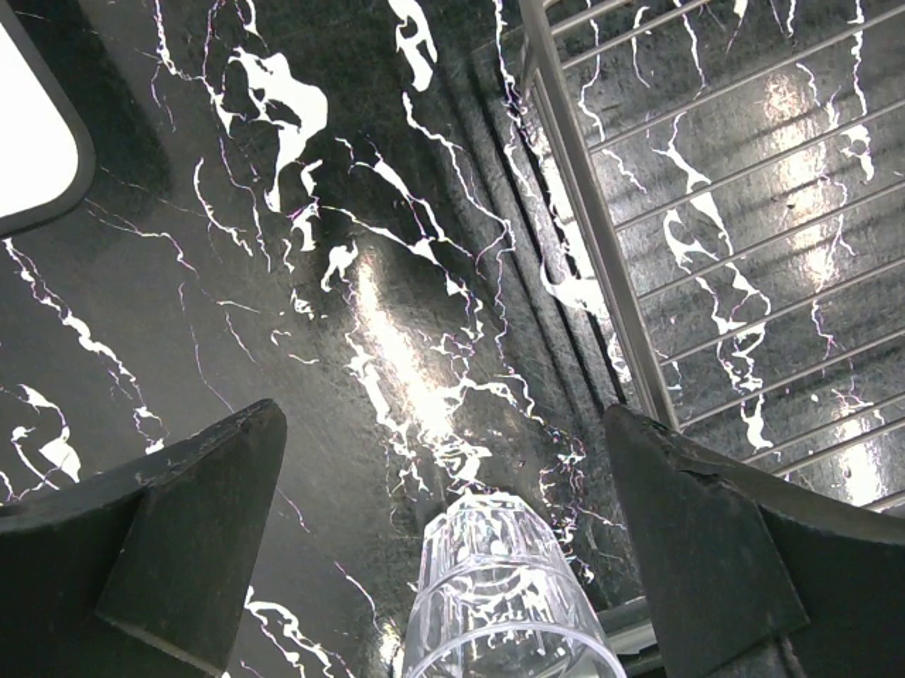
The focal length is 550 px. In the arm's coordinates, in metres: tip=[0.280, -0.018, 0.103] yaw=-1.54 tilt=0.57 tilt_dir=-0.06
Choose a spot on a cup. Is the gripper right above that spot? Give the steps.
Cup: pixel (501, 610)
Going straight down, the gripper lands at: (437, 324)
Error right in the picture ≈ 0.021 m
Error up in the picture ≈ -0.086 m
Picture right, in the arm's axes = (cos(yaw), sin(yaw)) = (cos(-1.54), sin(-1.54)) = (0.031, -1.000)
Picture up, in the arm's axes = (-sin(yaw), cos(yaw)) = (1.000, 0.031)
Move = error right × picture right + error up × picture up = 0.021 × (0.031, -1.000) + (-0.086) × (1.000, 0.031) = (-0.085, -0.024) m
Goal = tip + move = (0.280, -0.018) + (-0.085, -0.024) = (0.195, -0.042) m
Distance to move = √((-0.085)² + (-0.024)²) = 0.088 m
Lined up (within 0.02 m)? 0.088 ≥ 0.02, so no
